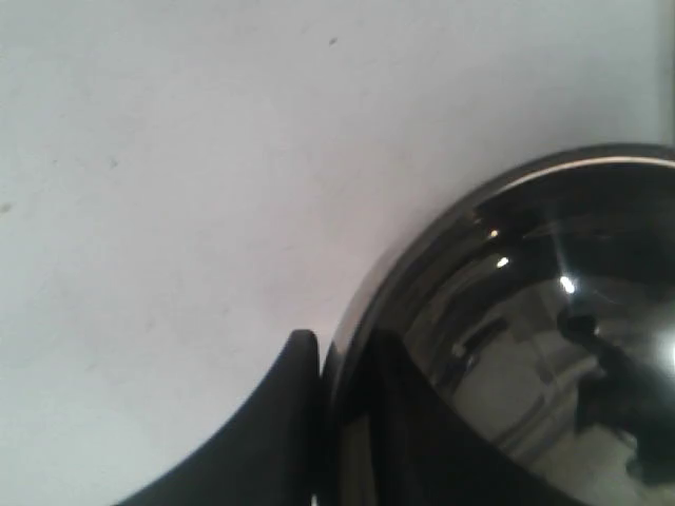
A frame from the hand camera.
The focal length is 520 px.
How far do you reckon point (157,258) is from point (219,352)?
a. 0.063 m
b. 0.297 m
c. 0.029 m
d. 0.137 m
c.
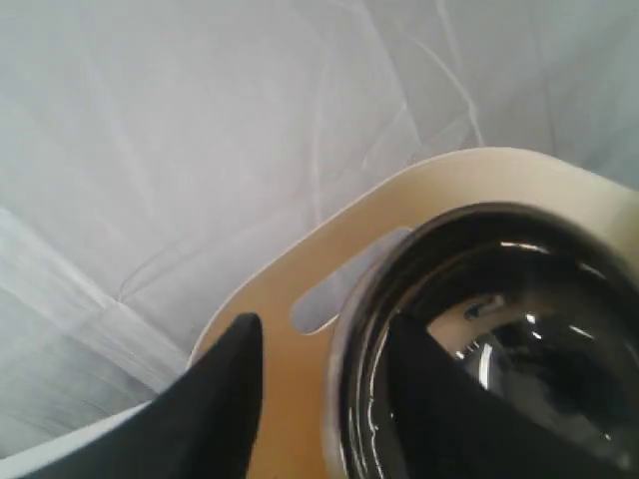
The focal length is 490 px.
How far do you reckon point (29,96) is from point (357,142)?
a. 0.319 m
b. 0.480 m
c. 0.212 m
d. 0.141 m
c.
